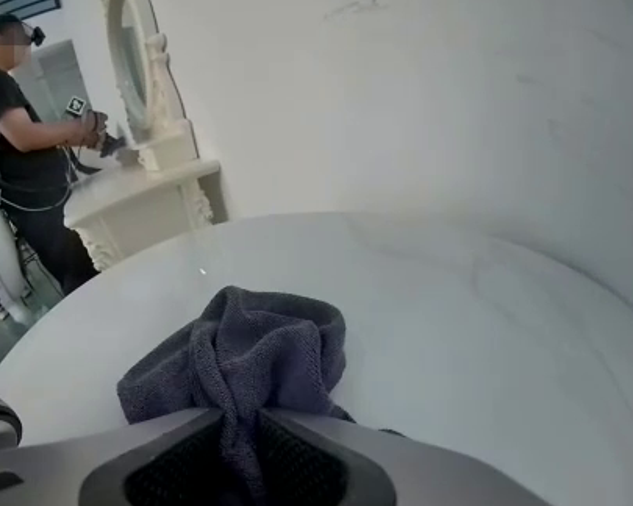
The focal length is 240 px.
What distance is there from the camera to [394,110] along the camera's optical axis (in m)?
0.310

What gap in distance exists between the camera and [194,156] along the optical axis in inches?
27.02

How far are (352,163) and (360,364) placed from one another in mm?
331

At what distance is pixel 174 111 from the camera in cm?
61.6

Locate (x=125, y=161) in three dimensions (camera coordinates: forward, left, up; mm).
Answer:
(941, 932, 525)

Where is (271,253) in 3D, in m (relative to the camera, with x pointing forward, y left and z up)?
(0.226, 0.043, 0.000)

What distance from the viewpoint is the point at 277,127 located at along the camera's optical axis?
1.469 ft

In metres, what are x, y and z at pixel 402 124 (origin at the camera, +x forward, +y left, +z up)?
(0.312, -0.120, 0.171)

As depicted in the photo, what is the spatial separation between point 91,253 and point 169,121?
49.3 cm

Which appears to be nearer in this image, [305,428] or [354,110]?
[305,428]

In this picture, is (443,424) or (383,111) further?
(383,111)

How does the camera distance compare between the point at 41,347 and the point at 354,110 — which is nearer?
the point at 41,347

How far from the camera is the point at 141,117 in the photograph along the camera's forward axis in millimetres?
786

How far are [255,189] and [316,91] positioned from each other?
288mm

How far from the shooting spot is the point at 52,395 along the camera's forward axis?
0.252ft

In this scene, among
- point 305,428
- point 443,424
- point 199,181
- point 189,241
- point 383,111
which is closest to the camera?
point 305,428

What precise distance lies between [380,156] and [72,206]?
78.0 cm

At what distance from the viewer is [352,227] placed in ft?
0.885

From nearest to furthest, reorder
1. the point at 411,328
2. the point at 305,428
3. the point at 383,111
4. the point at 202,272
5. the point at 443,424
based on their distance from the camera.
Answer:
the point at 305,428, the point at 443,424, the point at 411,328, the point at 202,272, the point at 383,111

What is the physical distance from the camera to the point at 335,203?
17.37 inches

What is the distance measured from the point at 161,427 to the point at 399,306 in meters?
0.163

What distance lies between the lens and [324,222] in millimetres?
279

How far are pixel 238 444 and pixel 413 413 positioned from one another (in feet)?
0.296
